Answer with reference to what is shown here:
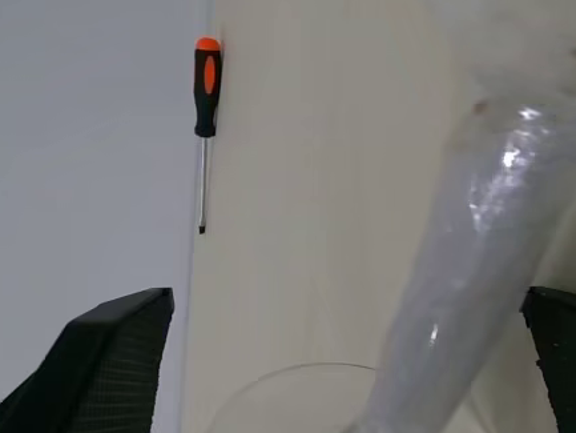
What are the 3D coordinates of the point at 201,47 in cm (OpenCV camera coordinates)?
(-7.3, -14.4, 46.2)

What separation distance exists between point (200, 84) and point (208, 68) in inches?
0.59

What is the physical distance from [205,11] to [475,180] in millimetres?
518

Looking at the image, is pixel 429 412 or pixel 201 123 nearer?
pixel 429 412

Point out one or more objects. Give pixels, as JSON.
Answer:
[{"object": "wine glass", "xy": [474, 200]}]

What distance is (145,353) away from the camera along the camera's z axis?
3.28 inches

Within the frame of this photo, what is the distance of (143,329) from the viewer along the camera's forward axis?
0.08 meters

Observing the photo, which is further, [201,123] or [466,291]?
[201,123]

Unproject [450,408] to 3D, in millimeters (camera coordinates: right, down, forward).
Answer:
(32, 38, 102)

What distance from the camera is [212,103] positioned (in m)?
0.47

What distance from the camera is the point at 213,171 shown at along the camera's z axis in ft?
1.62

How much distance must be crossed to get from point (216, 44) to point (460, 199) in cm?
41.6

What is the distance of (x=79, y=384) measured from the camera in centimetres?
6.2

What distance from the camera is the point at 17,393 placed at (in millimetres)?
62

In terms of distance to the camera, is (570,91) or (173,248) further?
(173,248)

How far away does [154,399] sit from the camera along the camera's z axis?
8.9cm

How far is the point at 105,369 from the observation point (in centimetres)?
6.7
